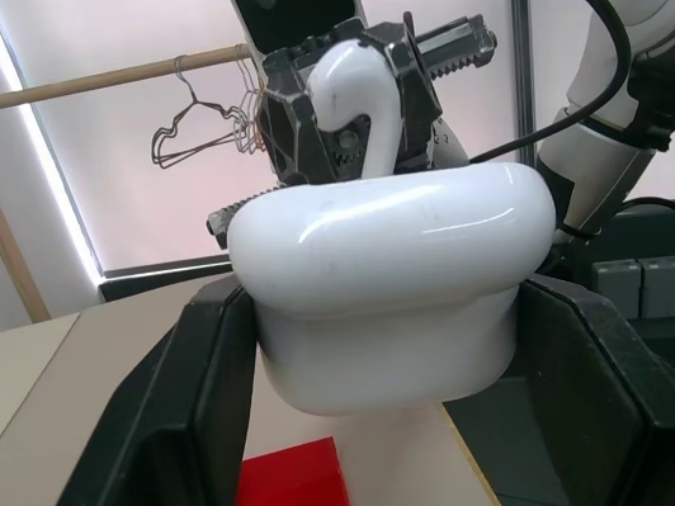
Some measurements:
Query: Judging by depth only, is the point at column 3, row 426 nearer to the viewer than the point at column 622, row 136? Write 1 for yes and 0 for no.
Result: 0
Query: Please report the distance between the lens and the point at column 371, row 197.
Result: Approx. 7.9 centimeters
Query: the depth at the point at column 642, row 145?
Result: Approx. 30.3 centimeters
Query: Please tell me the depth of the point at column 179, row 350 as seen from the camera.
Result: Approx. 7.1 centimeters
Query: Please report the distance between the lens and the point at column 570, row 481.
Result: Approx. 7.4 centimeters
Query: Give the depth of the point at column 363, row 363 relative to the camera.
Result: Approx. 9.2 centimeters
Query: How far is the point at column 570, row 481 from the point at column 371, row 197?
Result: Approx. 5.2 centimeters
